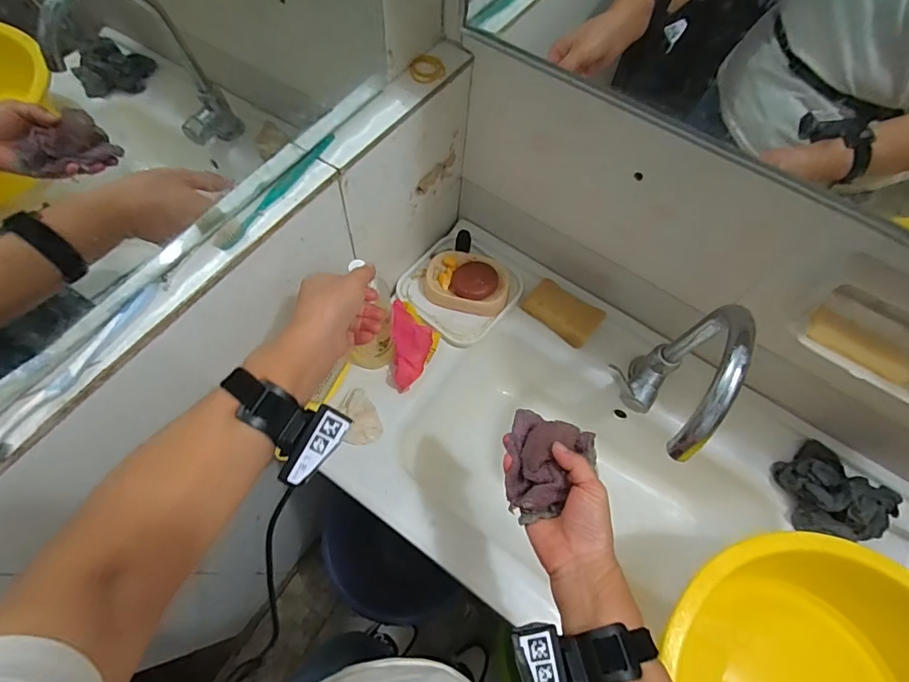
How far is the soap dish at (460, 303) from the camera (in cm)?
75.8
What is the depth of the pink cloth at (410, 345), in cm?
70.8
